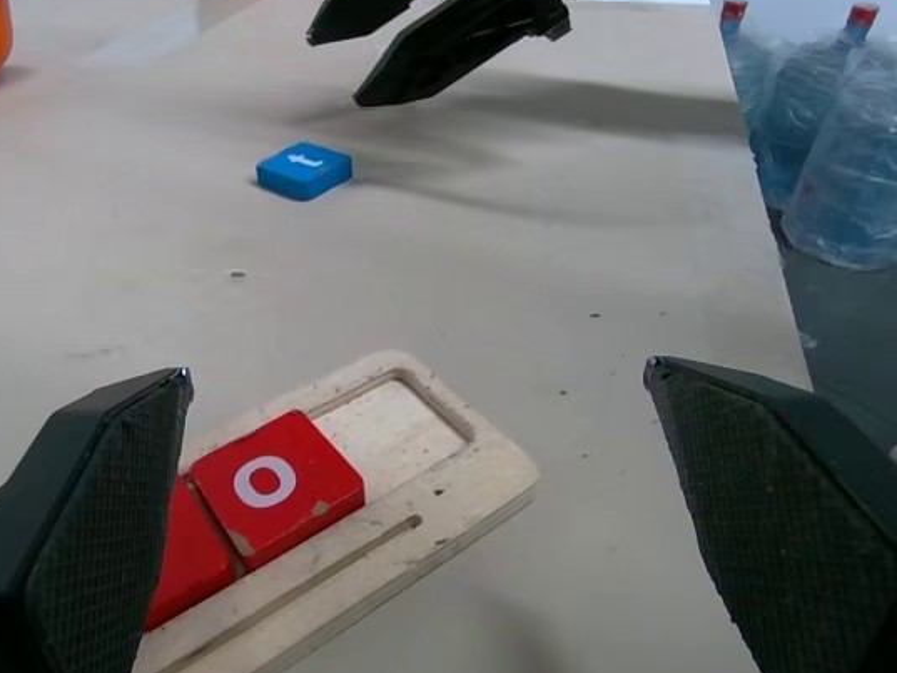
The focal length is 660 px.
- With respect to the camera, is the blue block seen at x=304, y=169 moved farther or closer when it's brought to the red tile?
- closer
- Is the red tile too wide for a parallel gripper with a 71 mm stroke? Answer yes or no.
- no
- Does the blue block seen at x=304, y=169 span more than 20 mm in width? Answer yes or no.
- yes
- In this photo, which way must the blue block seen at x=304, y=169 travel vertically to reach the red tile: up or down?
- down
